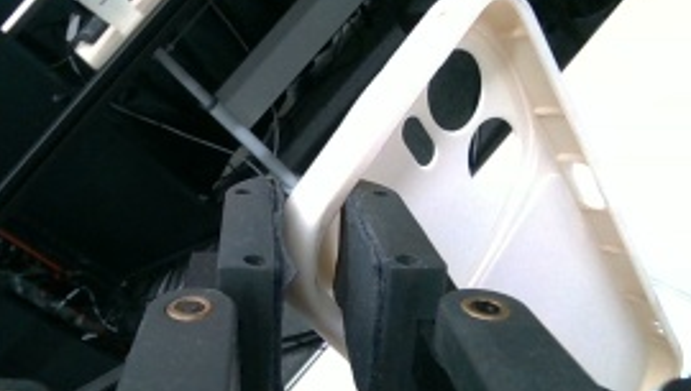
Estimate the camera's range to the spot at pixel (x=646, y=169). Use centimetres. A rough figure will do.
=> ~29 centimetres
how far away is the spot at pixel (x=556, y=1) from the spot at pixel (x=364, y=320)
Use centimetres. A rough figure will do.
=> ~83 centimetres
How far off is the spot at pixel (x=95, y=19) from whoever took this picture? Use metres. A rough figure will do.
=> ~1.18 metres
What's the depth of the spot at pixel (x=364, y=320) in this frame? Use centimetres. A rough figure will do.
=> ~9 centimetres
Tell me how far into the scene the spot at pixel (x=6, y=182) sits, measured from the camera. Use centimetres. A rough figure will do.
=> ~76 centimetres
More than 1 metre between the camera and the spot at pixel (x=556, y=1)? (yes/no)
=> no
